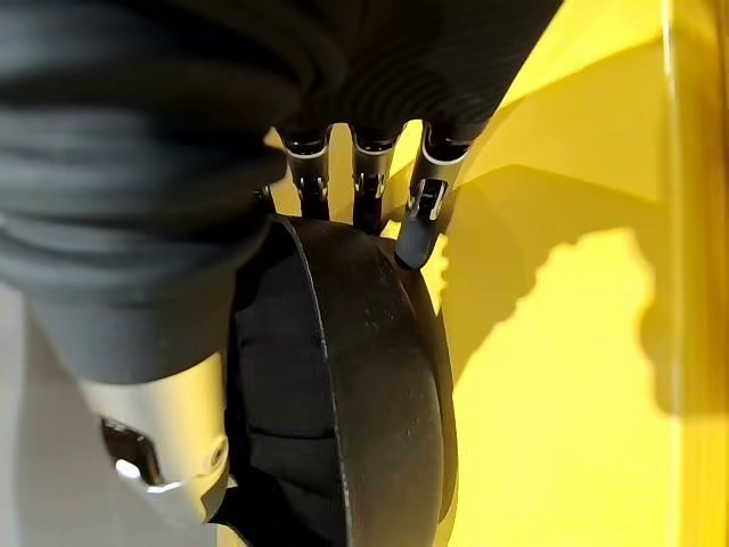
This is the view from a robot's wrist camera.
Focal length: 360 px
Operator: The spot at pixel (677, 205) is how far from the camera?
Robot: Around 0.098m.
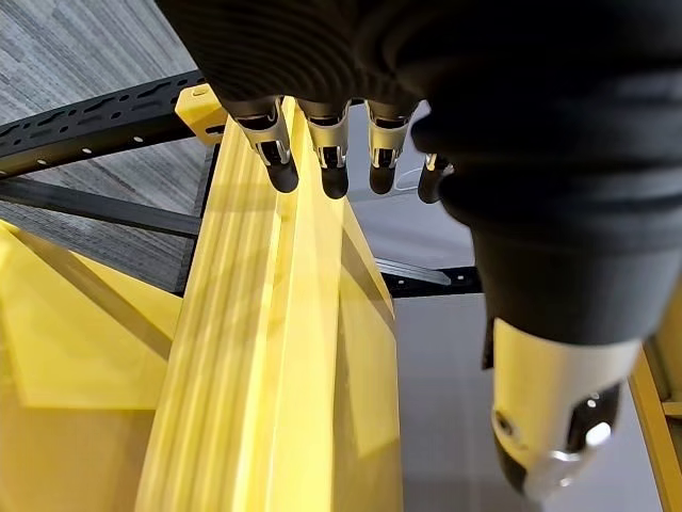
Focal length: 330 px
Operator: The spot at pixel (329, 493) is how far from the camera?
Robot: Around 0.217m.
